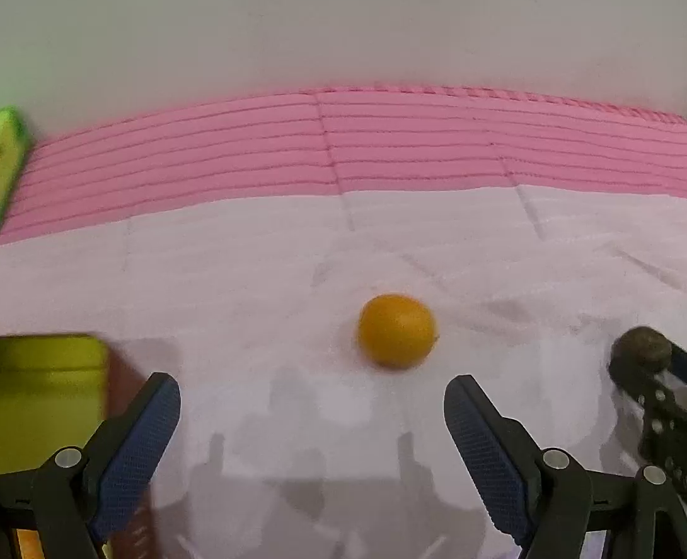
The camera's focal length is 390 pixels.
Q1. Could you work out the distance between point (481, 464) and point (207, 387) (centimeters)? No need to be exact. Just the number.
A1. 15

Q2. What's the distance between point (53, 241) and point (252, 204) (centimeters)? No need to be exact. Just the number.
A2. 16

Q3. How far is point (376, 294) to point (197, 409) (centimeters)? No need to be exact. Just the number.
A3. 12

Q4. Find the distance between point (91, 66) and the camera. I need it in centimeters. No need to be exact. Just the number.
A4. 27

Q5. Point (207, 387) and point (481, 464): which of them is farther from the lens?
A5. point (207, 387)

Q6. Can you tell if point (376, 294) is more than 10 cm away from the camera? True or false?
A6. true

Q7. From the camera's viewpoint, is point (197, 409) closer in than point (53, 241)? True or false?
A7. true

